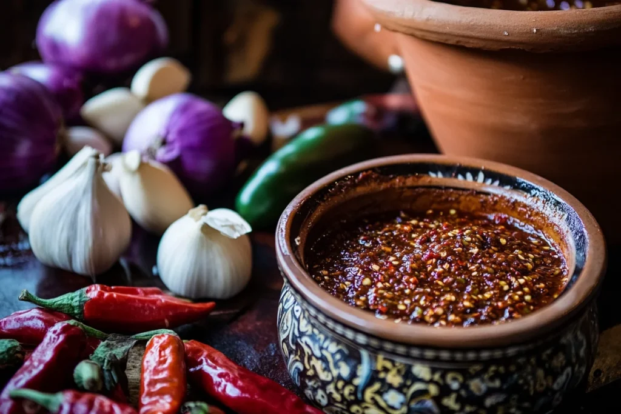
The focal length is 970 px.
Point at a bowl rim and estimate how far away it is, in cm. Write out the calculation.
Location: (432, 333)
Opposite edges: (278, 260), (601, 280)
Apparent size = sqrt((601 - 278)^2 + (280 - 260)^2) = 324 px
Real size: about 10.9 cm
Depth = focal length * real size / apparent size = 970 * 10.9 / 324 = 32.6 cm
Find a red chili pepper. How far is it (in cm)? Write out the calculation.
Location: (124, 309)
Opposite edges: (19, 298), (209, 313)
Apparent size = sqrt((209 - 19)^2 + (313 - 298)^2) = 191 px
Real size: about 7.6 cm
Depth = focal length * real size / apparent size = 970 * 7.6 / 191 = 38.6 cm
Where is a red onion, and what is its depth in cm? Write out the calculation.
Location: (186, 140)
Opposite edges: (140, 113), (234, 167)
Apparent size = sqrt((234 - 140)^2 + (167 - 113)^2) = 108 px
Real size: about 5.4 cm
Depth = focal length * real size / apparent size = 970 * 5.4 / 108 = 48.5 cm
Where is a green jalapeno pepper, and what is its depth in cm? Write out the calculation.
Location: (300, 170)
Opposite edges: (238, 211), (363, 126)
Apparent size = sqrt((363 - 238)^2 + (211 - 126)^2) = 151 px
Real size: about 7.6 cm
Depth = focal length * real size / apparent size = 970 * 7.6 / 151 = 48.8 cm
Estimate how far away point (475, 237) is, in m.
0.378
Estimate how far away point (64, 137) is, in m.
0.489
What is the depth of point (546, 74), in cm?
39.9
